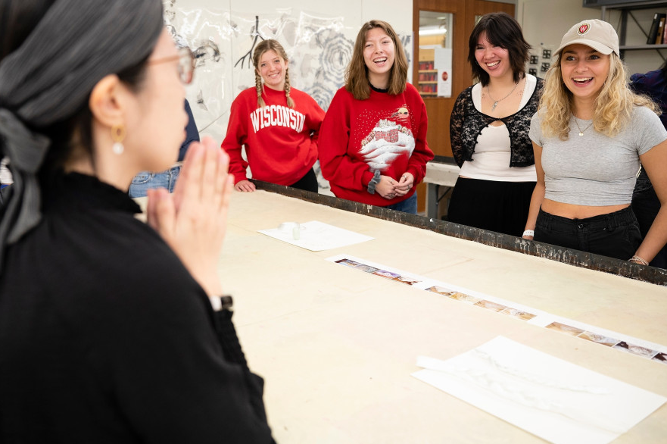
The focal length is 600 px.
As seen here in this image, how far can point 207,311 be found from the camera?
61 centimetres

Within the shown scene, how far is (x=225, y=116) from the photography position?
440 cm

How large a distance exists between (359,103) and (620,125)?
1176mm

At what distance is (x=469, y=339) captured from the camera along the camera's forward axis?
1.21 meters

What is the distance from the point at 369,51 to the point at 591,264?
4.59ft

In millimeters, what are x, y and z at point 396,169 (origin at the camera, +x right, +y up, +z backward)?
(288, 240, -2726)

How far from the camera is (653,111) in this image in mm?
1966

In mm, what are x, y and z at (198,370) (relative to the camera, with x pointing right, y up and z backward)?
(-129, -142, -568)

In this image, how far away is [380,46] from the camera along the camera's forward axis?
8.47 feet

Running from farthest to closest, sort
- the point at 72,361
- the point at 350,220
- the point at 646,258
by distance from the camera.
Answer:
the point at 350,220, the point at 646,258, the point at 72,361

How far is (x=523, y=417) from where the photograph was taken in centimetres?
92

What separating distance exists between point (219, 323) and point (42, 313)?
18cm

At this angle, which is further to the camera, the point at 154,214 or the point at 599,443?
the point at 599,443

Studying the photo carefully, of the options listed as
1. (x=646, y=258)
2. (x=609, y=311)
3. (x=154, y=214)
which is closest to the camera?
(x=154, y=214)

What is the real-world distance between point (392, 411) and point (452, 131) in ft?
6.03

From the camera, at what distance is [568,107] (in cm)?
195

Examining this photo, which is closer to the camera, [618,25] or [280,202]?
[280,202]

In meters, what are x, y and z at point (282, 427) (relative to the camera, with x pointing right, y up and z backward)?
(-0.08, -0.32, -0.92)

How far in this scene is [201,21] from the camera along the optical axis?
165 inches

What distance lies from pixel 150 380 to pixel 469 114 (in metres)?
2.16

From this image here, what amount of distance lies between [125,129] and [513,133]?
1.97 meters

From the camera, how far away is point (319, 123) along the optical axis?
3352 millimetres

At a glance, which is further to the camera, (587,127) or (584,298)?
(587,127)
